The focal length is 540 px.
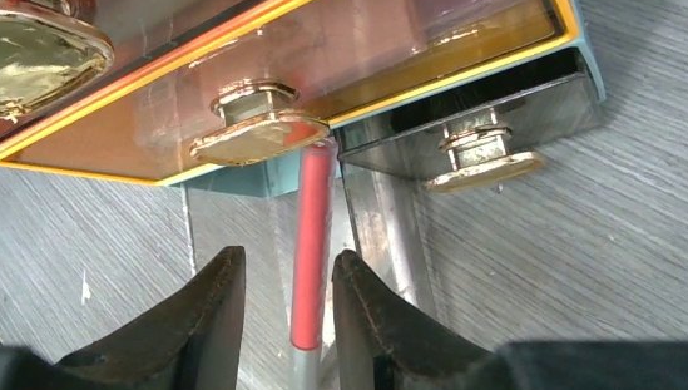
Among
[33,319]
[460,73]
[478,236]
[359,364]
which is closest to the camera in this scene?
[359,364]

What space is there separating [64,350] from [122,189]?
0.124 meters

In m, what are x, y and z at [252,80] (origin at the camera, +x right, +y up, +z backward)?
(-0.025, 0.031, -0.144)

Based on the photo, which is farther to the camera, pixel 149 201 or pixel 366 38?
pixel 149 201

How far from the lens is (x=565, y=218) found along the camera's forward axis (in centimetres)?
21.6

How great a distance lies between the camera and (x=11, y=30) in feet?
0.260

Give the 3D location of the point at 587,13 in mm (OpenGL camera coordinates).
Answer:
(95, 71, -220)

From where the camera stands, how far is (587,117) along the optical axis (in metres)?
0.194

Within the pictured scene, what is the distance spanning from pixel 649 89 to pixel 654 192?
1.49 inches

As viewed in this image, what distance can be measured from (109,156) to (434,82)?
109 mm

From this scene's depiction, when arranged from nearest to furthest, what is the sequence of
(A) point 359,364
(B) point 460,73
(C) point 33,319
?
(A) point 359,364
(B) point 460,73
(C) point 33,319

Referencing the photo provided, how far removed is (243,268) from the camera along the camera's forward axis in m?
0.130

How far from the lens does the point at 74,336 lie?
0.360 meters

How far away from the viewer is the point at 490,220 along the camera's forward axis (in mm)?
230

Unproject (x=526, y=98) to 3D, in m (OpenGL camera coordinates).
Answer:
(0.053, 0.028, -0.163)

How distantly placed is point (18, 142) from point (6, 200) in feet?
1.070

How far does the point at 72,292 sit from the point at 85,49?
0.329 m

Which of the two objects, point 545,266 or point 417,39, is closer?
point 417,39

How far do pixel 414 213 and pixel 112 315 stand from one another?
8.58 inches

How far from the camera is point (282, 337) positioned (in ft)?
0.903

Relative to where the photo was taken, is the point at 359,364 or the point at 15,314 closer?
the point at 359,364

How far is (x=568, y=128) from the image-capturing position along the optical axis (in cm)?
20.4

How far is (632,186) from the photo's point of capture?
0.207 metres
